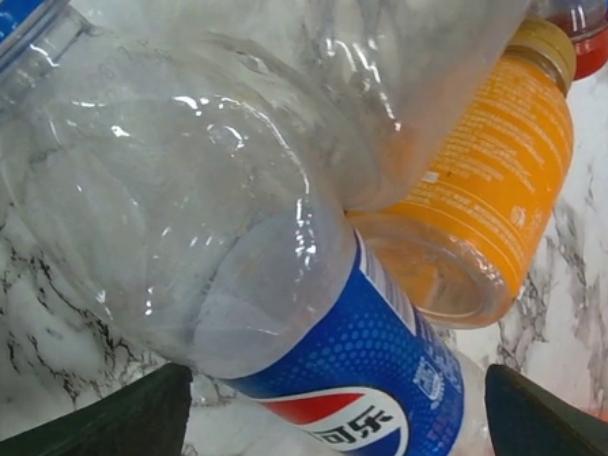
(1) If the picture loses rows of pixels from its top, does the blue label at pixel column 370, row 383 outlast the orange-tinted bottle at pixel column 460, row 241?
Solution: Yes
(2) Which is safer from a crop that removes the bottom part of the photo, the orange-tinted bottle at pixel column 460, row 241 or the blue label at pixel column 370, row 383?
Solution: The orange-tinted bottle
